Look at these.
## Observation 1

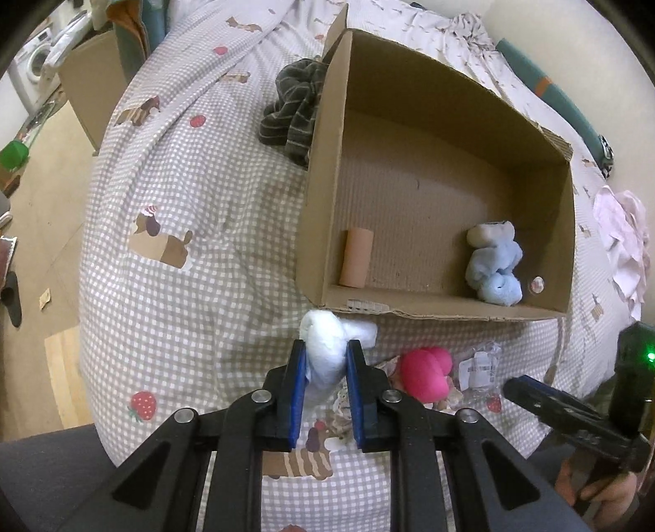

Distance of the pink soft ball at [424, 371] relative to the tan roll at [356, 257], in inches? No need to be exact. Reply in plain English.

The 3D distance between the tan roll at [356, 257] and the pink soft ball at [424, 371] comes to 4 in.

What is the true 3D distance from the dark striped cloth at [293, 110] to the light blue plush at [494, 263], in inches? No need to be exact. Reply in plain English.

The direct distance between the dark striped cloth at [293, 110] and the light blue plush at [494, 263] works out to 10 in.

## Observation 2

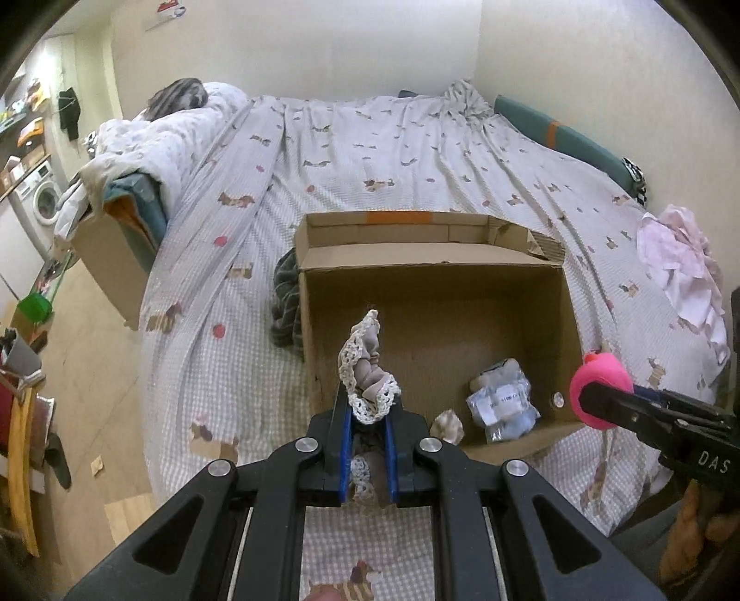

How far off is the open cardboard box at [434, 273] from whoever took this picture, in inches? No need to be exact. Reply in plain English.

The camera depth at the open cardboard box at [434, 273] is 10 in.

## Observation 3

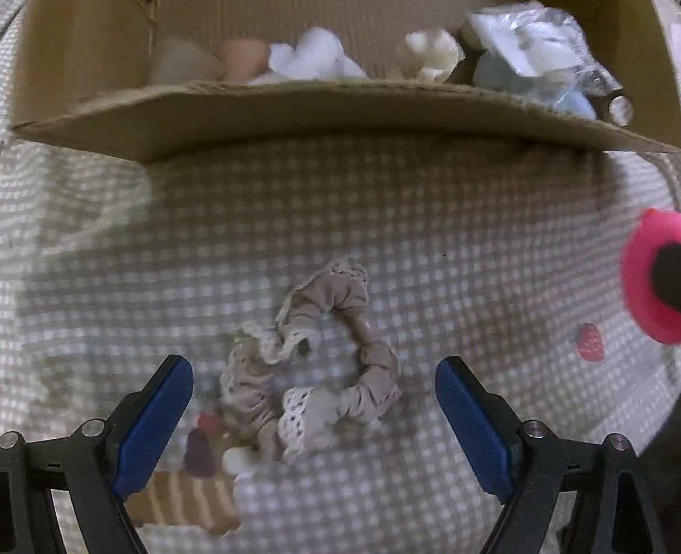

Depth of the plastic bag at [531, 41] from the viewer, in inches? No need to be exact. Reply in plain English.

The plastic bag at [531, 41] is at a depth of 4 in.

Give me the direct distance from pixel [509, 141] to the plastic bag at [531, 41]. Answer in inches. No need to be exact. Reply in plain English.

A string stretched from pixel [509, 141] to the plastic bag at [531, 41] would measure 2 in.

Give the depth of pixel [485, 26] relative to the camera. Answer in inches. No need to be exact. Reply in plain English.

In camera coordinates, pixel [485, 26] has a depth of 4 in.

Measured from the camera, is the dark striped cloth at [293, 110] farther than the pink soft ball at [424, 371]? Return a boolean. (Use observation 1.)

true

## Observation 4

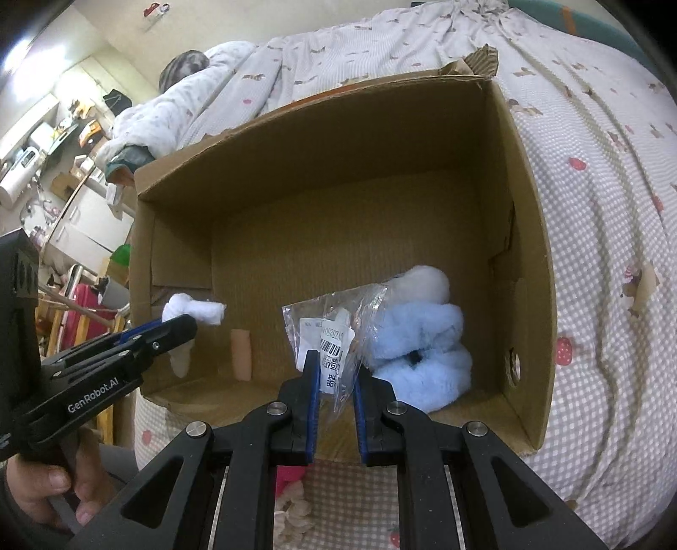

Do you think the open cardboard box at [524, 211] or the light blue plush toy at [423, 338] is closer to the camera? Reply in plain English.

Looking at the open cardboard box at [524, 211] and the light blue plush toy at [423, 338], the camera sits closer to the open cardboard box.

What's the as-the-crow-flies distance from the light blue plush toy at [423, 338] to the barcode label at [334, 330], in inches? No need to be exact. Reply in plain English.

The barcode label at [334, 330] lies at a distance from the light blue plush toy at [423, 338] of about 2 in.

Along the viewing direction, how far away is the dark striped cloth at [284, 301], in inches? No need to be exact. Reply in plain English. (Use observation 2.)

The dark striped cloth at [284, 301] appears at a camera distance of 14 in.

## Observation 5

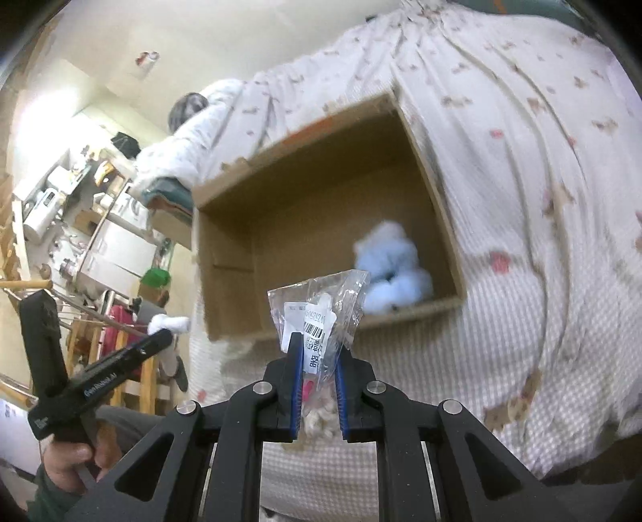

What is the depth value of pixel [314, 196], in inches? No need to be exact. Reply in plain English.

Pixel [314, 196] has a depth from the camera of 13 in.

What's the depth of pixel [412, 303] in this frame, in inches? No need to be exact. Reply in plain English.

Pixel [412, 303] appears at a camera distance of 9 in.

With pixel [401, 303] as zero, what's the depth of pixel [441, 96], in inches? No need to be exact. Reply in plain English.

The camera's distance to pixel [441, 96] is greater than its distance to pixel [401, 303] by 4 in.

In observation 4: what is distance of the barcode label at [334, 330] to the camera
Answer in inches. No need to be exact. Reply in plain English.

Along the camera's viewing axis, the barcode label at [334, 330] is 5 in out.

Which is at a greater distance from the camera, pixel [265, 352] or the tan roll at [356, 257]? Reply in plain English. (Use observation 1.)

Of pixel [265, 352] and the tan roll at [356, 257], the more remote from the camera is the tan roll at [356, 257].

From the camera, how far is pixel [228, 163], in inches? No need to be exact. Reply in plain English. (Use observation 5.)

As far as I can tell, pixel [228, 163] is 25 in from the camera.

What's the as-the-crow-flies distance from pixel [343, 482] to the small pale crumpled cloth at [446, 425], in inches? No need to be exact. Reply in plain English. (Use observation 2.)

Straight-line distance, pixel [343, 482] to the small pale crumpled cloth at [446, 425]: 9 in.

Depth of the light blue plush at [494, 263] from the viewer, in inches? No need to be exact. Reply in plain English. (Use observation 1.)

Along the camera's viewing axis, the light blue plush at [494, 263] is 8 in out.

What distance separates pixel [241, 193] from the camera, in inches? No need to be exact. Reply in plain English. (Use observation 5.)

In camera coordinates, pixel [241, 193] has a depth of 12 in.

